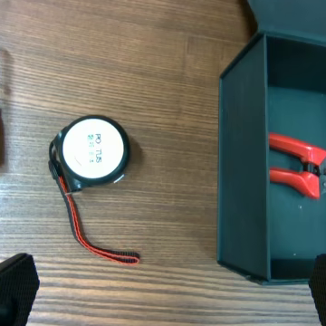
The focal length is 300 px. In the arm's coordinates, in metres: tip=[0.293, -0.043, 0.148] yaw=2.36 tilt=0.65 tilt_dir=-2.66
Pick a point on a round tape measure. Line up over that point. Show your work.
Round tape measure: pixel (93, 150)
Spot straight below the gripper: (132, 232)
Gap right in the picture ≈ -0.033 m
Gap up in the picture ≈ 0.062 m
Picture right, in the arm's axes = (cos(yaw), sin(yaw)) = (cos(2.36), sin(2.36)) = (-0.710, 0.704)
Picture up, in the arm's axes = (-sin(yaw), cos(yaw)) = (-0.704, -0.710)
Move = gap right · picture right + gap up · picture up = -0.033 · (-0.710, 0.704) + 0.062 · (-0.704, -0.710) = (-0.020, -0.067) m
Goal = tip + move = (0.293, -0.043) + (-0.020, -0.067) = (0.273, -0.110) m
Length of the move = √((-0.020)² + (-0.067)²) = 0.070 m
Lined up before moving (within 0.02 m)? 0.070 ≥ 0.02, so no
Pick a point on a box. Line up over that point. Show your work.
Box: pixel (243, 163)
Spot straight below the gripper: (132, 232)
Gap right in the picture ≈ 0.082 m
Gap up in the picture ≈ 0.056 m
Picture right, in the arm's axes = (cos(yaw), sin(yaw)) = (cos(2.36), sin(2.36)) = (-0.710, 0.704)
Picture up, in the arm's axes = (-sin(yaw), cos(yaw)) = (-0.704, -0.710)
Move = gap right · picture right + gap up · picture up = 0.082 · (-0.710, 0.704) + 0.056 · (-0.704, -0.710) = (-0.098, 0.018) m
Goal = tip + move = (0.293, -0.043) + (-0.098, 0.018) = (0.195, -0.025) m
Length of the move = √((-0.098)² + 0.018²) = 0.100 m
Lined up before moving (within 0.02 m)? 0.100 ≥ 0.02, so no
